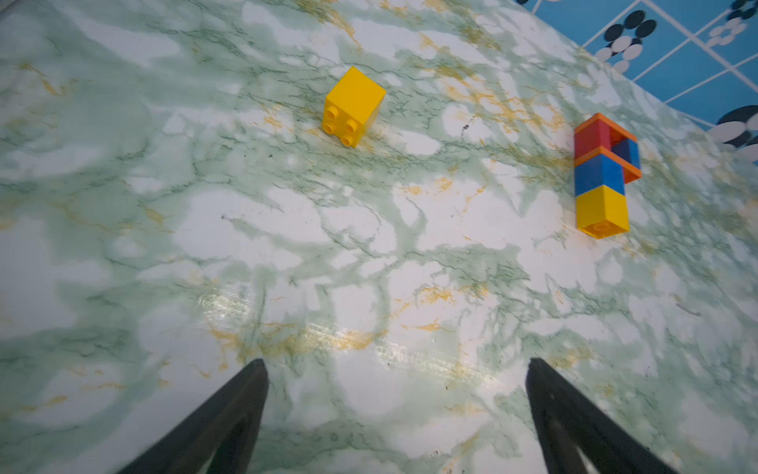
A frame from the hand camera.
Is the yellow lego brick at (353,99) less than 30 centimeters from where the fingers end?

Yes

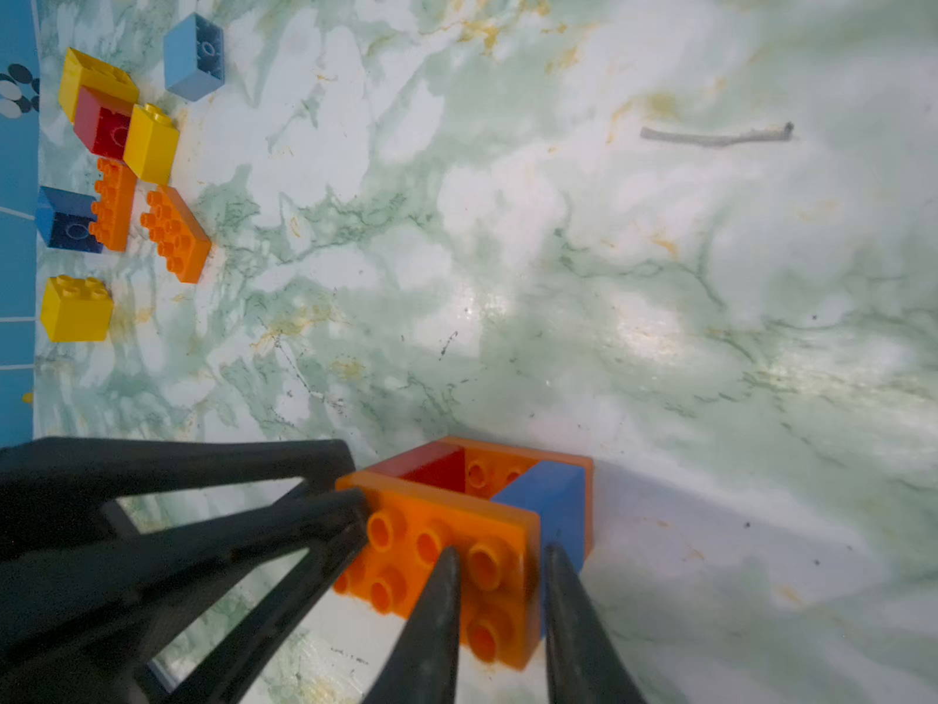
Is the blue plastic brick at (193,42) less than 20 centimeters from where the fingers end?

No

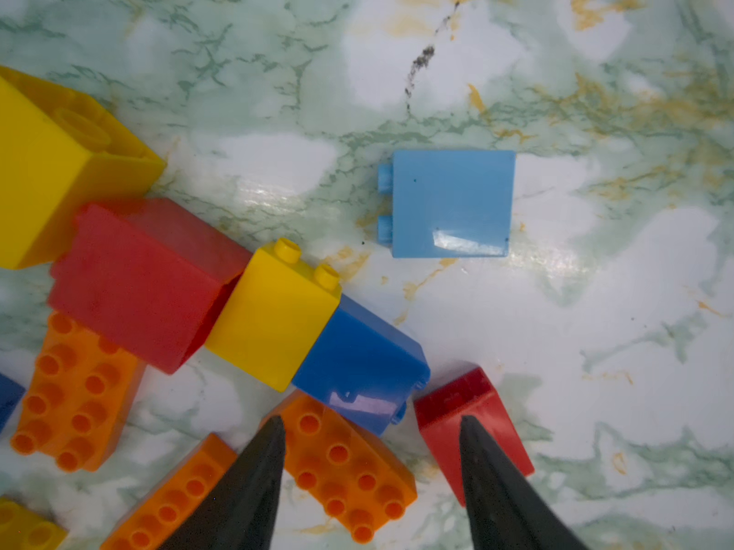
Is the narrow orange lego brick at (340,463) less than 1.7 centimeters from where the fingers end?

No

